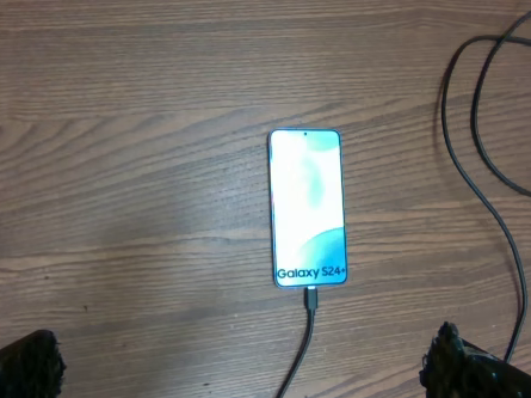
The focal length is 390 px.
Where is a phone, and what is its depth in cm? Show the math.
Location: (303, 149)
Edge pixels: (304, 129), (311, 285)
Span in pixels = sqrt((311 - 304)**2 + (285 - 129)**2) = 156 px
Real span ~ 15.8 cm
Depth = focal length * real span / span in pixels = 390 * 15.8 / 156 = 39.5 cm
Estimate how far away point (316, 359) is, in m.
0.39
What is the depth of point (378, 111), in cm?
42.3
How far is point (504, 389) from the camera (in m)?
0.07
